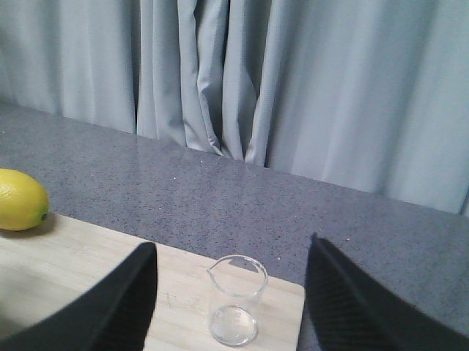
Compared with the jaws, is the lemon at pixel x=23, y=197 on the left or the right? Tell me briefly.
Hmm, left.
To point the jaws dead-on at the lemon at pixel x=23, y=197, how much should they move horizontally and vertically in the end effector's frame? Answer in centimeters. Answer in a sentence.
Shift 22.3 centimeters left and 9.3 centimeters down.
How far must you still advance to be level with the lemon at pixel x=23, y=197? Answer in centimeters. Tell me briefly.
Estimated 25.3 centimeters.
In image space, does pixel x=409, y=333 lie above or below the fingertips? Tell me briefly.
In the photo, pixel x=409, y=333 is below the fingertips.
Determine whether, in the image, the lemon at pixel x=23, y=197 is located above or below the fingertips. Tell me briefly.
In the image, the lemon at pixel x=23, y=197 is above the fingertips.
